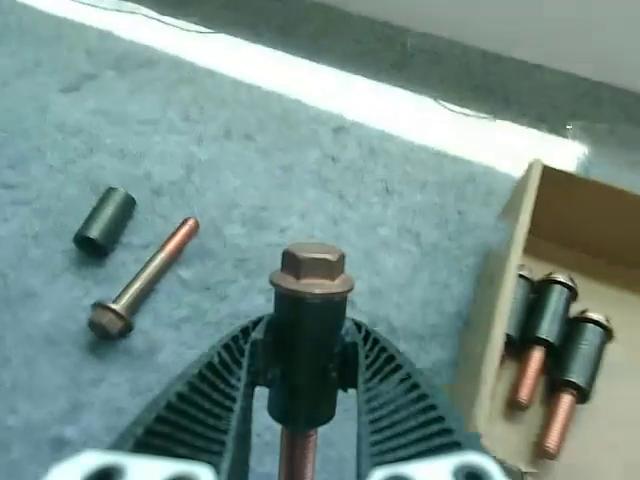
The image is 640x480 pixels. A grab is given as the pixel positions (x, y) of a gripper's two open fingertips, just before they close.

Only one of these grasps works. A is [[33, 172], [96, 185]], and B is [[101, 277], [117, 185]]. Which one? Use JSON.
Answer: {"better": "B", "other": "misses"}

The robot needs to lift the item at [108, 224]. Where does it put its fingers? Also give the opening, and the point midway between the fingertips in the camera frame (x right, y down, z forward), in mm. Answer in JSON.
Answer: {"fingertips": [[74, 221], [145, 233]], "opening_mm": 38, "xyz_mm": [-117, -7, 239]}

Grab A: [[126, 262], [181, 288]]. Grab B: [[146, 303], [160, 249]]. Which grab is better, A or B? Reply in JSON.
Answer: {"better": "A", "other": "too_narrow"}

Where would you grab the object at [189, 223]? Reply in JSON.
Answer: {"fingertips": [[125, 265], [184, 283]]}

